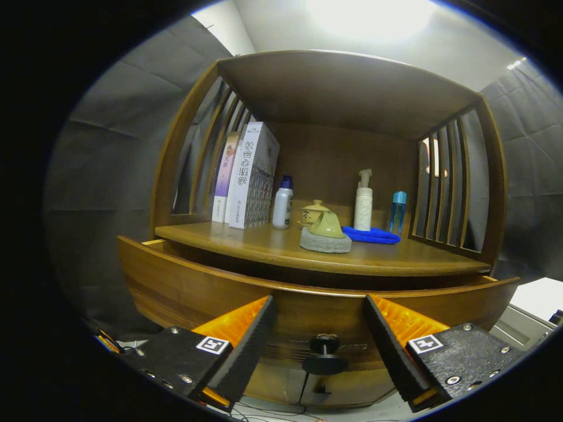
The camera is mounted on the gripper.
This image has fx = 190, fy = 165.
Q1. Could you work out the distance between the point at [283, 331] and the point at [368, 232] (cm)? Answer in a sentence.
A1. The point at [368, 232] lies at a distance from the point at [283, 331] of about 30.2 centimetres.

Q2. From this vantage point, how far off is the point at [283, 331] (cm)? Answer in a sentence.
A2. From the viewpoint of this photo, the point at [283, 331] is 14.4 centimetres away.

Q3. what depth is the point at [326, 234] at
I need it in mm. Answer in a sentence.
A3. The point at [326, 234] lies at roughly 256 millimetres from the camera.

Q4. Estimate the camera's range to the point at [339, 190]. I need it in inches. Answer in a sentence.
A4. The camera is separated from the point at [339, 190] by 21.5 inches.

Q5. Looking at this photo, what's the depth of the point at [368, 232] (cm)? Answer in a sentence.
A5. The z-distance from the camera to the point at [368, 232] is 37.1 centimetres.

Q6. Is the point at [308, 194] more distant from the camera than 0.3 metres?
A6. yes

